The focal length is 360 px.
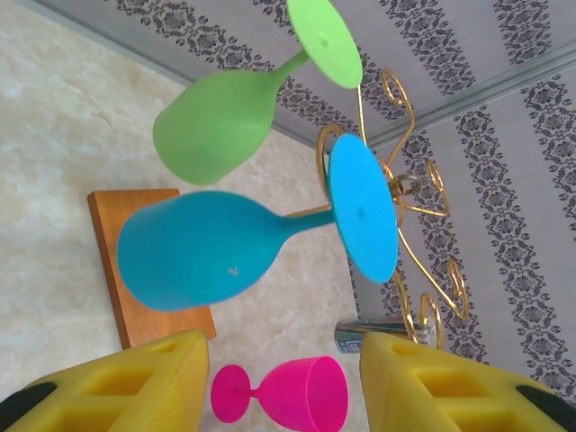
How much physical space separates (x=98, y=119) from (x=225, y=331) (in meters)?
0.34

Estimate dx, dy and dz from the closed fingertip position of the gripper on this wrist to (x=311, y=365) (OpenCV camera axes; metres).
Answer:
(0.032, 0.129, 0.299)

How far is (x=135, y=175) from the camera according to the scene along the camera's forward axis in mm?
475

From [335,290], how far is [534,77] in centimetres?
60.5

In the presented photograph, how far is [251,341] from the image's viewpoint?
55.6 cm

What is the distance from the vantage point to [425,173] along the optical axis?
2.785ft

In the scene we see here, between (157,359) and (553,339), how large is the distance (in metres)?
0.81

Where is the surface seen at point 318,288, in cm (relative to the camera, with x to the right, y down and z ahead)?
(7.5, 14.5, 73.9)

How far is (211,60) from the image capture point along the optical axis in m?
0.60

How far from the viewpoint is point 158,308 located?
9.35 inches

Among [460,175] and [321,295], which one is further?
[460,175]

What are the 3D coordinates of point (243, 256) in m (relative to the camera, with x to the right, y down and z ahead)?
(-0.022, 0.022, 0.204)

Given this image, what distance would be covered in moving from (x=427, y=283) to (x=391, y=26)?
547 millimetres

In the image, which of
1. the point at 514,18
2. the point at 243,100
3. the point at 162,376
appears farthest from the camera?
the point at 514,18

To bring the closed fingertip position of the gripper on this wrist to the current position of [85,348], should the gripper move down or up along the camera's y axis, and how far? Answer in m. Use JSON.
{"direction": "down", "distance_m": 0.103}

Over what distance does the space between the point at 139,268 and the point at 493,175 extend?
768 millimetres

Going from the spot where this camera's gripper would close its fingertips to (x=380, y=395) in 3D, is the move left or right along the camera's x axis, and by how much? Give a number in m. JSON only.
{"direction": "right", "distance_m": 0.021}

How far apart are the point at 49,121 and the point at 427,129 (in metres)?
0.78

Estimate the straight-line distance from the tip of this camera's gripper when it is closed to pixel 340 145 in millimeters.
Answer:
102

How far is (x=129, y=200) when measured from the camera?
43.5 centimetres

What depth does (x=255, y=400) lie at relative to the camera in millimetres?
529

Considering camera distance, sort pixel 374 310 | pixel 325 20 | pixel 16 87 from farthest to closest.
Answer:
pixel 374 310
pixel 16 87
pixel 325 20

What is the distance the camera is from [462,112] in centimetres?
80.8

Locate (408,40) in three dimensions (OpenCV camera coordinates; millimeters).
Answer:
(223, -314, 620)

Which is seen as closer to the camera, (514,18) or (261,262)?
(261,262)

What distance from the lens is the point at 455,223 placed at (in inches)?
31.15

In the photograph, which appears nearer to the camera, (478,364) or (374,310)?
(478,364)
